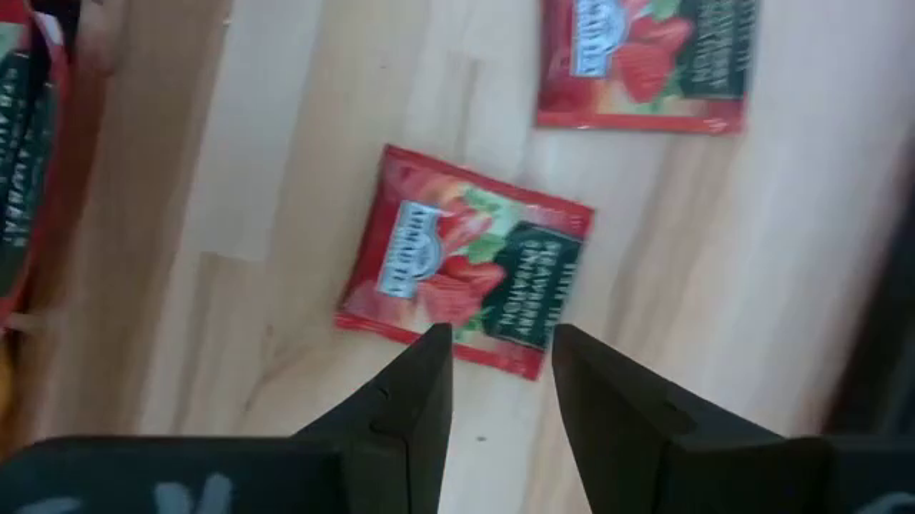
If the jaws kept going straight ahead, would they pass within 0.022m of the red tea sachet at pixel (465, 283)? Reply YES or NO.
YES
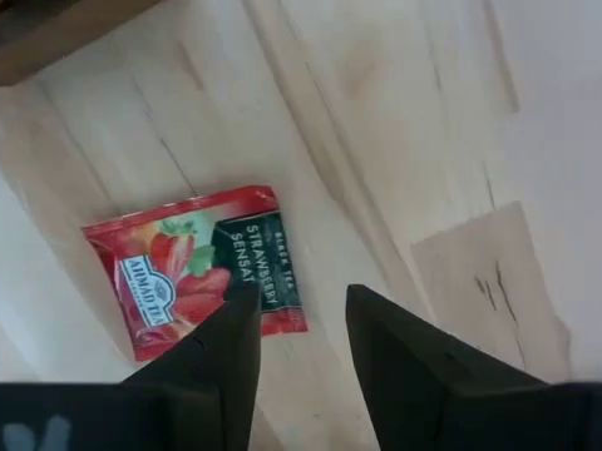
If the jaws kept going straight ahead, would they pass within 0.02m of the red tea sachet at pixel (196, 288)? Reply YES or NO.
NO
